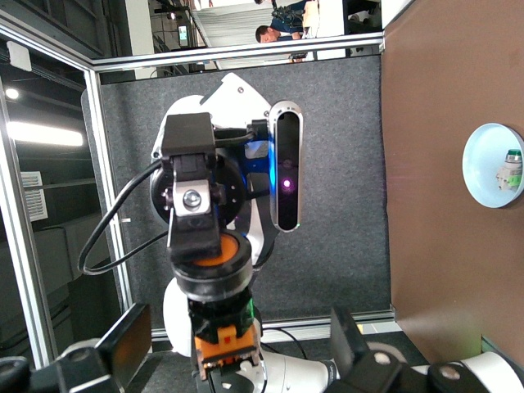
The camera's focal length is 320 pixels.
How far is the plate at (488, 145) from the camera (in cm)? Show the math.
True size ≈ 18.6 cm
Opposite edges: (493, 123), (493, 207)
Apparent size = 207 − 123 = 84 px
Depth = focal length × true size ÷ apparent size = 320 × 18.6 ÷ 84 = 70.9 cm
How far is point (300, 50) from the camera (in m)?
1.281
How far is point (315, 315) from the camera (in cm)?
150.2
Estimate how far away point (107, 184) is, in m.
1.313
